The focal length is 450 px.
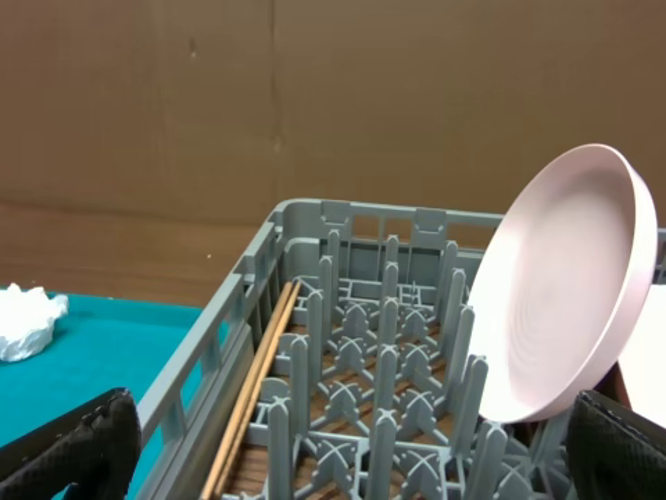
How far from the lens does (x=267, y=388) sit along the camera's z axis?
1.055 feet

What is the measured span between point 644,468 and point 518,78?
530mm

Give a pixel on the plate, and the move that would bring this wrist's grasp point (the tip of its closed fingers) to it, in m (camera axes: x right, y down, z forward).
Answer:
[564, 293], offset (0.140, -0.007, 0.179)

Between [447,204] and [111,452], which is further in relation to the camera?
[447,204]

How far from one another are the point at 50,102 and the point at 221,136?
23.3 centimetres

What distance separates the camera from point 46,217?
0.65m

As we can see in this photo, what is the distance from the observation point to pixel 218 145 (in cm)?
59.8

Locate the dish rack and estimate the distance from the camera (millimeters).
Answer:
(329, 214), 447 millimeters

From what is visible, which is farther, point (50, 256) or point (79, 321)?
point (50, 256)

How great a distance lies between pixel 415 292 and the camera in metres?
0.46

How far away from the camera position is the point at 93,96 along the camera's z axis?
1.945ft

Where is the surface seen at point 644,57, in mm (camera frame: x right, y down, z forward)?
(351, -216, 488)

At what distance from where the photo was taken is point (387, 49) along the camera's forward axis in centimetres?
52.1

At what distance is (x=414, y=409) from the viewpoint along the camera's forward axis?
29.9 centimetres

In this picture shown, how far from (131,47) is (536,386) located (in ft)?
1.89

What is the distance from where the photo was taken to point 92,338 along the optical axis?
0.40 meters

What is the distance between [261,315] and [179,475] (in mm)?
174

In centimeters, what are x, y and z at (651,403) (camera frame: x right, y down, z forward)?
(14.8, 7.1, 20.2)

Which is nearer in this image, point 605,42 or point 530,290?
point 530,290
